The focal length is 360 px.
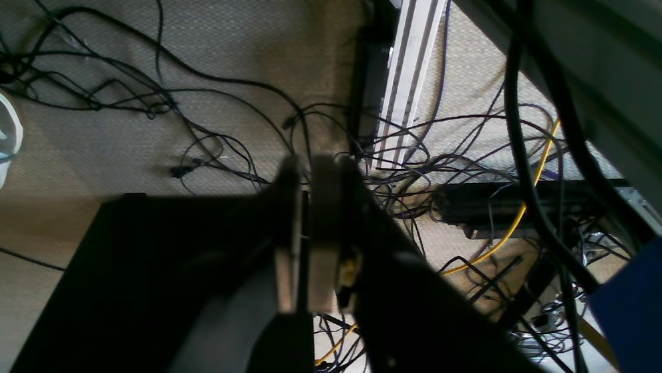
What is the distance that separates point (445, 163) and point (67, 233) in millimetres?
941

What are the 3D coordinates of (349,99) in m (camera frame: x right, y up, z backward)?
(0.032, 0.155, -0.671)

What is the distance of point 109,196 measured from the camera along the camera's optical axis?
81.3cm

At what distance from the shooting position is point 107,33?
23.24 inches

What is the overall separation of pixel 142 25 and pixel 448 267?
88.3cm

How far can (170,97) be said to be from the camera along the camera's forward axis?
0.666 metres

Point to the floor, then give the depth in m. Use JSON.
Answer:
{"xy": [251, 29], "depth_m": 0.595}

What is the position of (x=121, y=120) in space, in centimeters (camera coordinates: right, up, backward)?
(-40.6, 12.7, -68.7)

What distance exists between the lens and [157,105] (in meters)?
0.674

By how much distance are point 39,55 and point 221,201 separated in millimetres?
415

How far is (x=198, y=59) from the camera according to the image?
62.3 cm

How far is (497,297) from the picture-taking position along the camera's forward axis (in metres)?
1.070

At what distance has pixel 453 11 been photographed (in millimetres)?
582

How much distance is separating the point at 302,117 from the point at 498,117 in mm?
370

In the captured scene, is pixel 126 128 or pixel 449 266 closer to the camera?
pixel 126 128

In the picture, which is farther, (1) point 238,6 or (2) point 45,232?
(2) point 45,232

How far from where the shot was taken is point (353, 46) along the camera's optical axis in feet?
2.008
